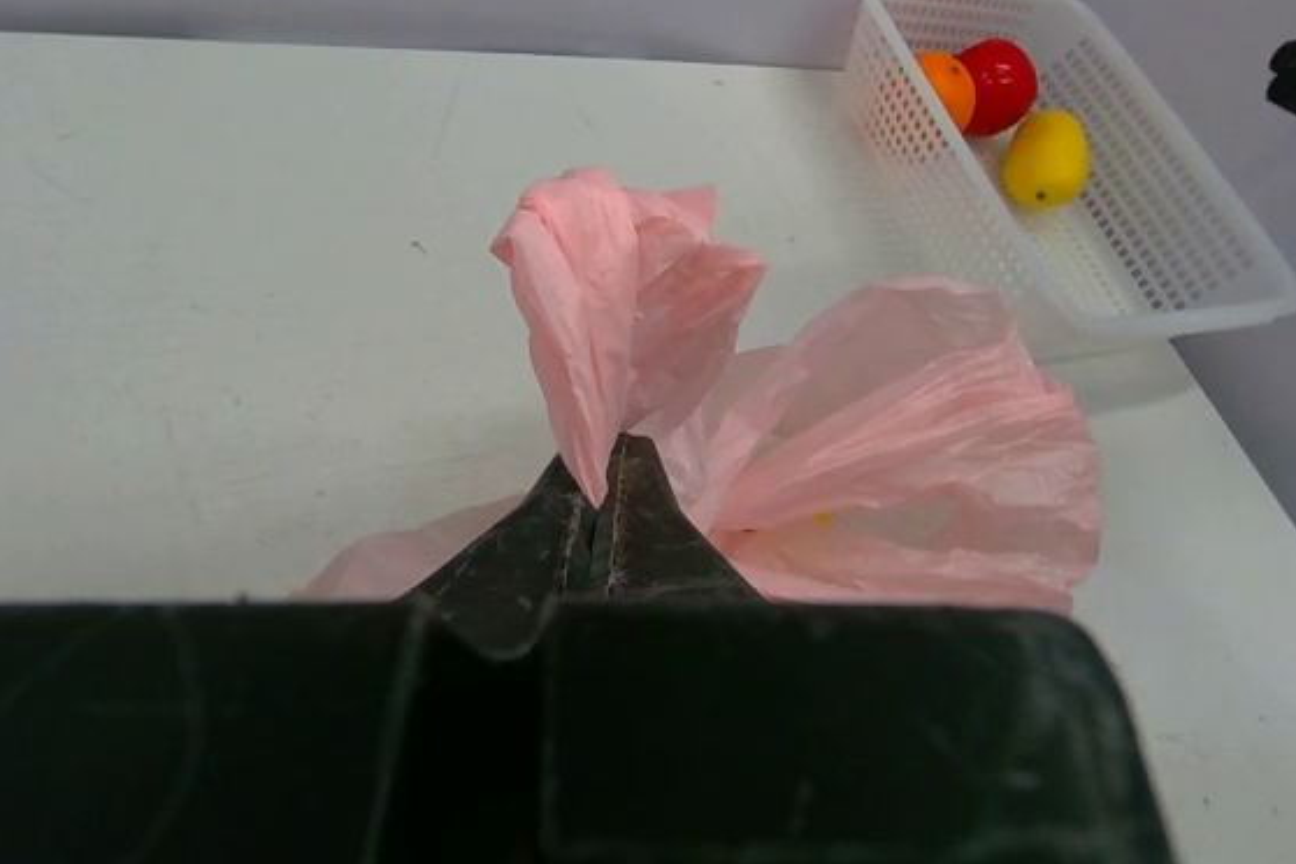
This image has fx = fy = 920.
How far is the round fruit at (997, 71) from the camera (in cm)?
74.8
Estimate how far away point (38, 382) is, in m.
0.42
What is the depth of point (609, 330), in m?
0.12
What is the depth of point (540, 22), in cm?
65.8
